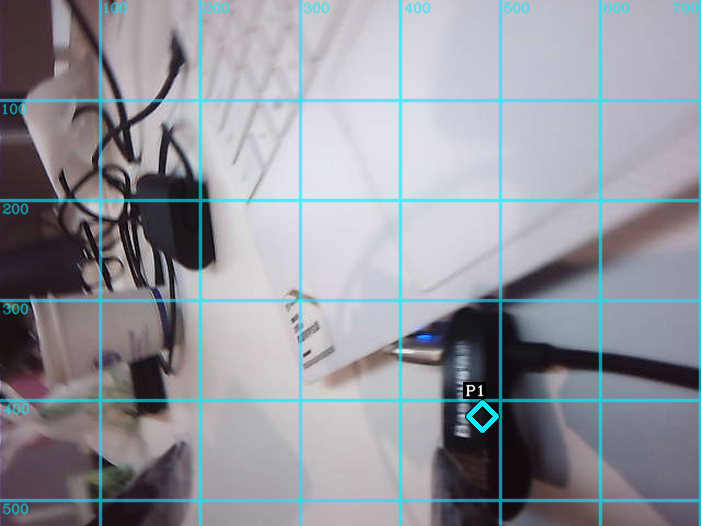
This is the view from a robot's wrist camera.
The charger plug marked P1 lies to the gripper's right.
